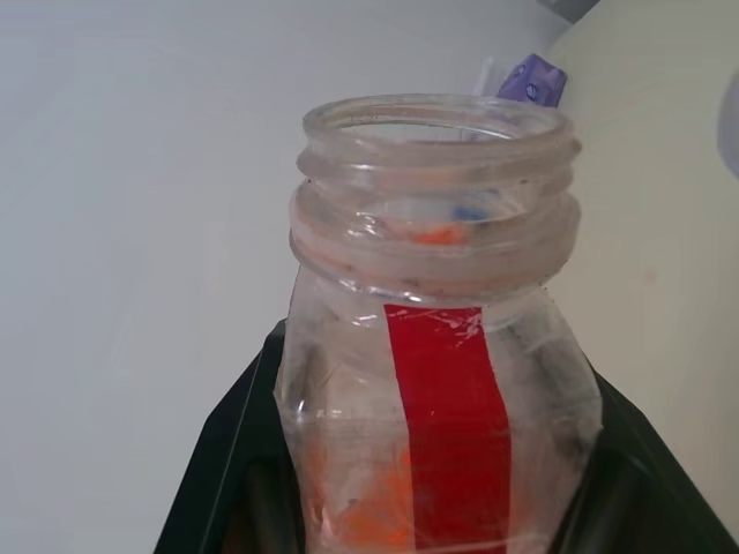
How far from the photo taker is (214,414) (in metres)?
0.068

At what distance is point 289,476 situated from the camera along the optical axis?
0.063 metres

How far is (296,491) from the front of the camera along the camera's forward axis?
0.214 ft

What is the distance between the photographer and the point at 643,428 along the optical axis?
0.070 metres

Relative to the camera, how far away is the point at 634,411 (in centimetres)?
7.4

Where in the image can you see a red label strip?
(445, 427)
